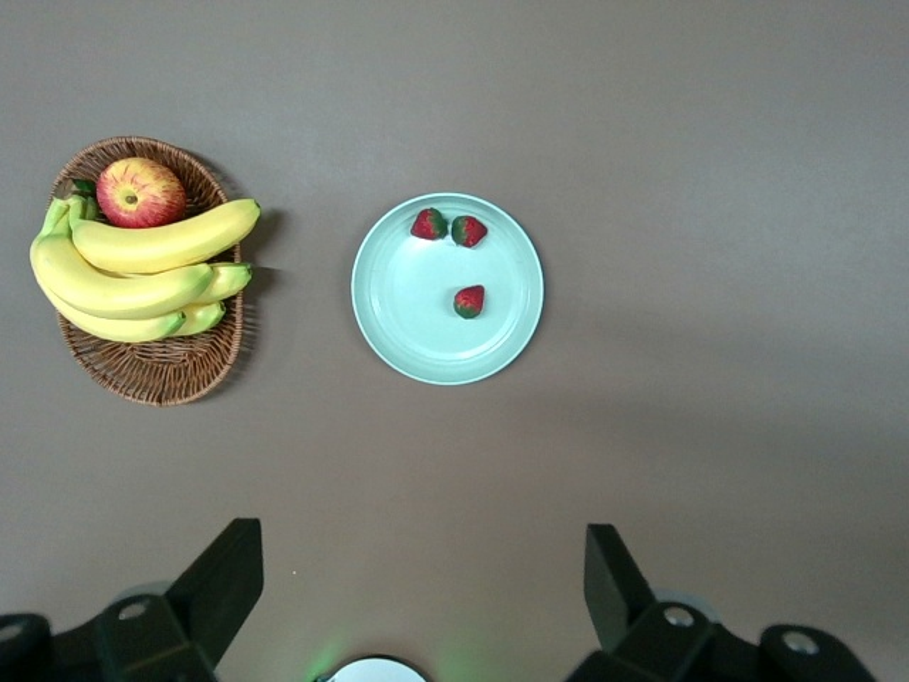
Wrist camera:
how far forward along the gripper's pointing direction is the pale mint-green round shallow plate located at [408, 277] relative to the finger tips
43.6 cm more.
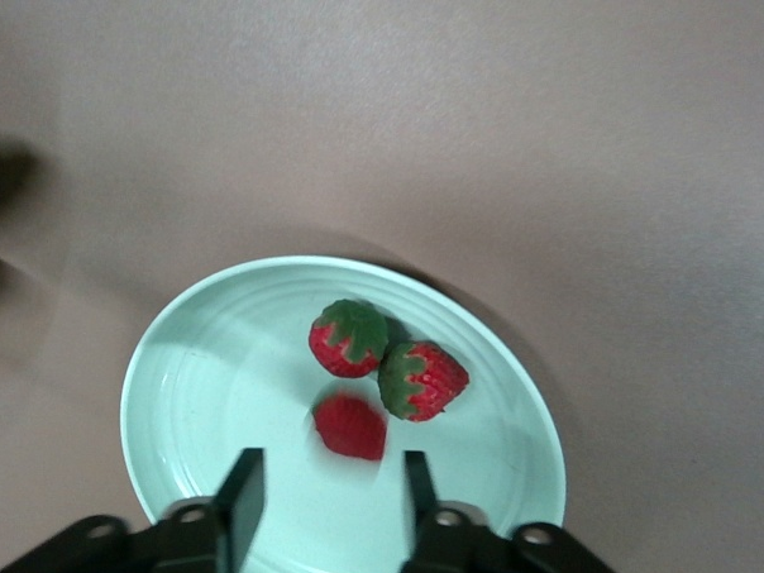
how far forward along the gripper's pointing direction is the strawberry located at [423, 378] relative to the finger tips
2.3 cm more.
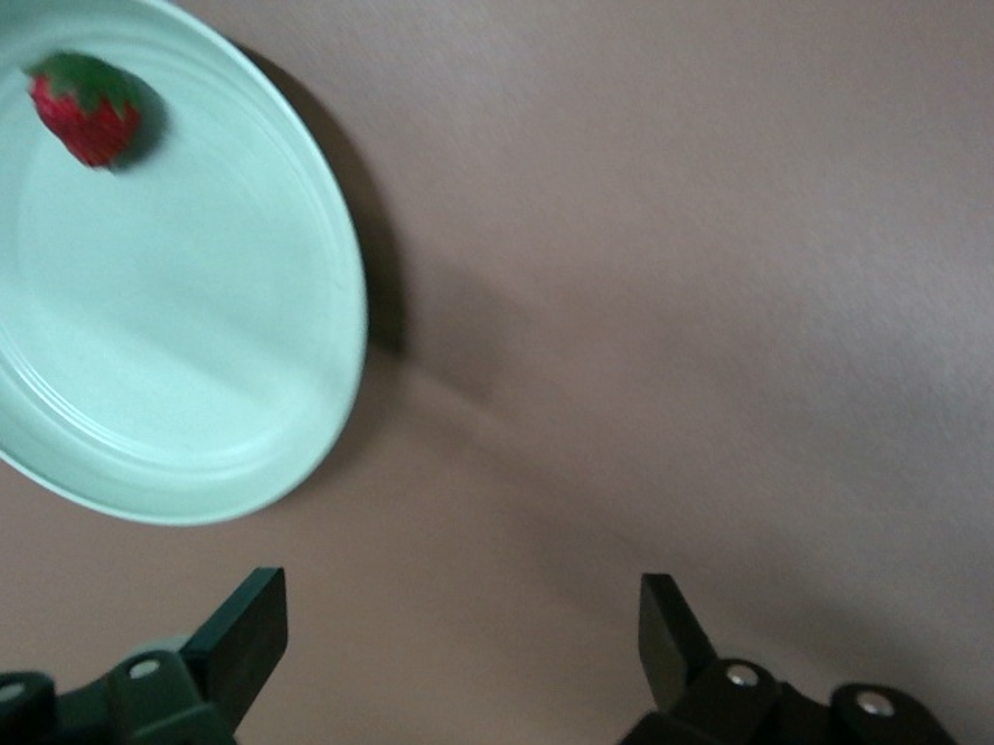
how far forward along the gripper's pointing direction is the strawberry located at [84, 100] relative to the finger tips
4.5 cm more.
